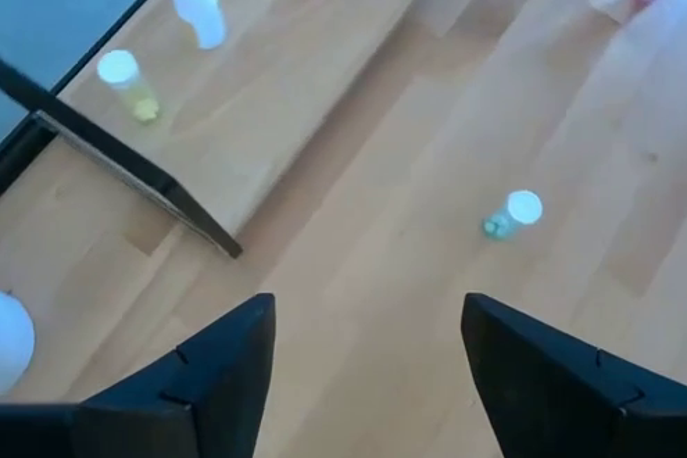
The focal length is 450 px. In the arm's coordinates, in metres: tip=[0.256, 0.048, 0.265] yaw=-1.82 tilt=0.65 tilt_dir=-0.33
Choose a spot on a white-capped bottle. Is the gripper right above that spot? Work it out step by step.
White-capped bottle: at (117, 67)
Where the gripper would land: (321, 359)
Offset right in the image ≈ -0.150 m
Offset up in the image ≈ 0.198 m
Image right, in the arm's axes = (cos(yaw), sin(yaw)) = (cos(-1.82), sin(-1.82)) = (-0.247, -0.969)
Image up, in the arm's axes = (-sin(yaw), cos(yaw)) = (0.969, -0.247)
Move = offset right × image right + offset up × image up = -0.150 × (-0.247, -0.969) + 0.198 × (0.969, -0.247) = (0.229, 0.096) m
Target = tip + move = (0.256, 0.048) + (0.229, 0.096) = (0.485, 0.144) m
Length of the move = √(0.229² + 0.096²) = 0.248 m
Lined up (within 0.02 m)? 0.248 ≥ 0.02, so no
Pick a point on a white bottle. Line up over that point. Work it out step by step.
White bottle: at (200, 11)
Where the gripper would land: (321, 359)
Offset right in the image ≈ -0.100 m
Offset up in the image ≈ 0.263 m
Image right, in the arm's axes = (cos(yaw), sin(yaw)) = (cos(-1.82), sin(-1.82)) = (-0.247, -0.969)
Image up, in the arm's axes = (-sin(yaw), cos(yaw)) = (0.969, -0.247)
Move = offset right × image right + offset up × image up = -0.100 × (-0.247, -0.969) + 0.263 × (0.969, -0.247) = (0.280, 0.032) m
Target = tip + move = (0.256, 0.048) + (0.280, 0.032) = (0.536, 0.080) m
Length of the move = √(0.280² + 0.032²) = 0.282 m
Lined up already (within 0.02 m)? 0.282 ≥ 0.02, so no
